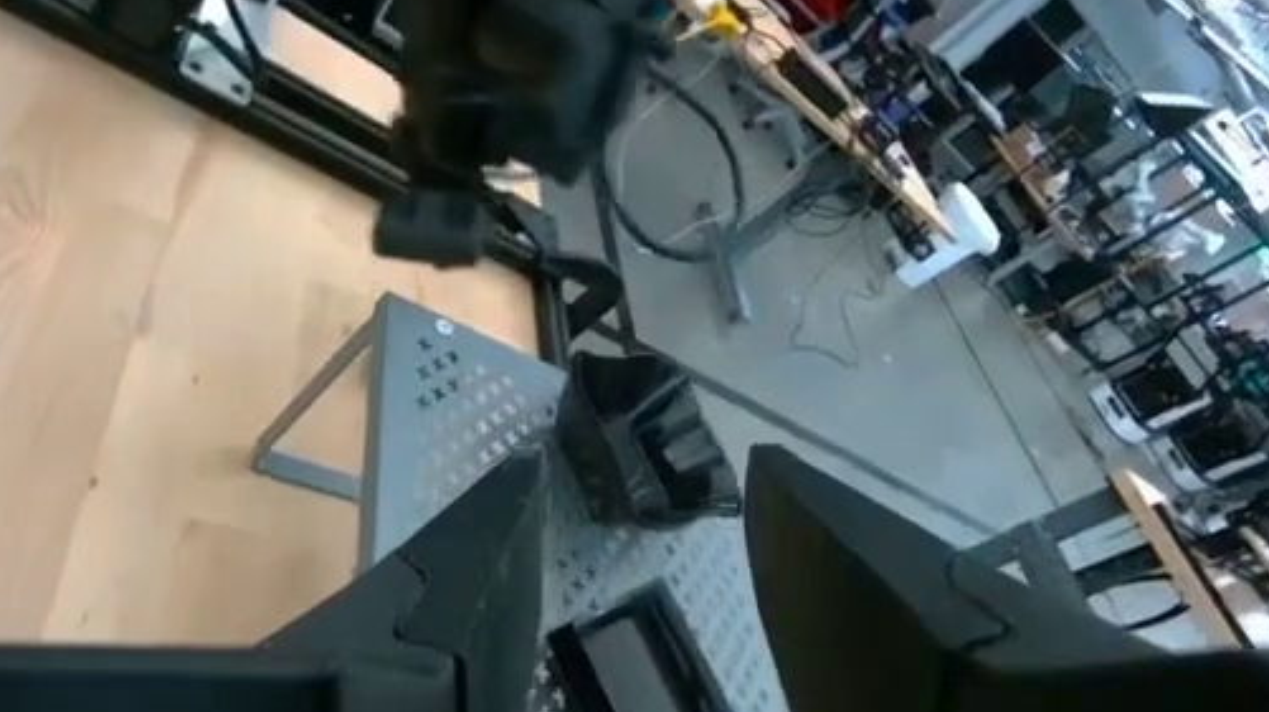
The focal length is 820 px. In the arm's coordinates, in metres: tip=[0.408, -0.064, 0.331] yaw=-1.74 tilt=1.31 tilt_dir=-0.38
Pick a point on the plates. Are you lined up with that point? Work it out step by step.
Plates: pixel (644, 665)
Going straight down, the gripper lands: below the picture
Error right in the picture ≈ 0.156 m
Error up in the picture ≈ 0.094 m
Picture right, in the arm's axes = (cos(yaw), sin(yaw)) = (cos(-1.74), sin(-1.74)) = (-0.168, -0.986)
Picture up, in the arm's axes = (-sin(yaw), cos(yaw)) = (0.986, -0.168)
Move = error right × picture right + error up × picture up = 0.156 × (-0.168, -0.986) + 0.094 × (0.986, -0.168) = (0.066, -0.170) m
New position = tip + move = (0.408, -0.064) + (0.066, -0.170) = (0.474, -0.234) m
Length of the move = √(0.066² + (-0.170)²) = 0.182 m
Lined up (within 0.02 m)? 0.182 ≥ 0.02, so no
